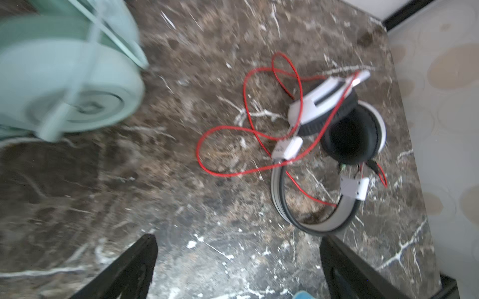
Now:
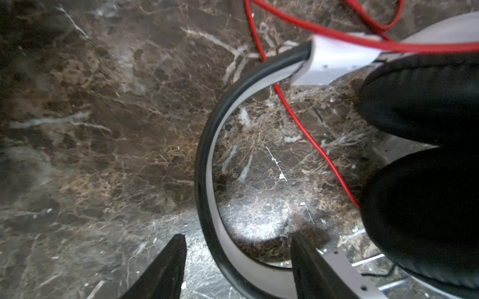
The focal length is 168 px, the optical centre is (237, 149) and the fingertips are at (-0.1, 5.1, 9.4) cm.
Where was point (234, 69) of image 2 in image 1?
[240, 119]
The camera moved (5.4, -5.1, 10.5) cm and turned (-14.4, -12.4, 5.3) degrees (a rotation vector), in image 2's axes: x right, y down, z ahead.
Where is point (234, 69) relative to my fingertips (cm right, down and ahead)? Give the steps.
Same point in image 1: (240, 119)
Lens distortion: small
Corrected for the turn = (240, 119) rotated by (14.4, 12.4, -5.3) degrees = (274, 69)
Parallax in x = 274 - 234 = 40 px
Pixels from centre = 274 - 237 = 37 px
Depth = (focal length * move right - pixels from centre * move ahead) / parallax = (168 * 5.4 - 37 * 10.5) / 40 = (907.2 - 388.5) / 40 = 518.7 / 40 = 13.0 cm
Right of the camera ~ -0.2 cm
Down from the camera ~ -5.8 cm
From the fingertips = (right, down, depth) - fingertips = (-0.2, -5.8, 13.0) - (-0.1, 5.1, 9.4) = (-0.1, -10.9, 3.6) cm
Is that point where the fingertips would close? no
